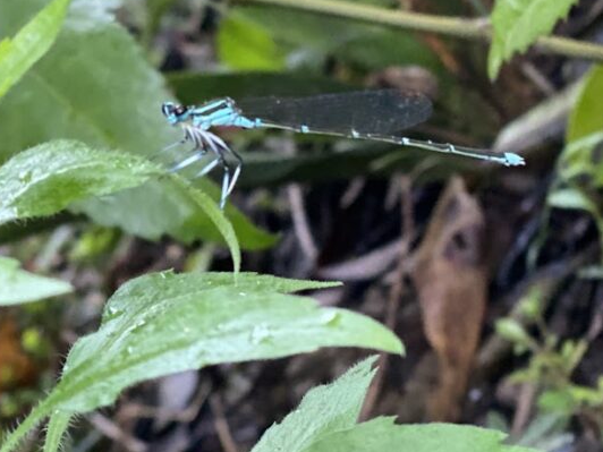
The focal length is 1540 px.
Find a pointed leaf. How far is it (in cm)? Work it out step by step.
Location: (203, 332)
Endpoints: (67, 359), (380, 325)
Span in the image = sqrt((380 - 67)**2 + (359 - 325)**2) = 315 px
Actual span ~ 3.5 cm
Distance from the camera = focal length * actual span / span in the image = 1540 * 3.5 / 315 = 17.1 cm
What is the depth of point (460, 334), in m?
0.34
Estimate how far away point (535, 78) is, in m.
0.36
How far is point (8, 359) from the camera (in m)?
0.40
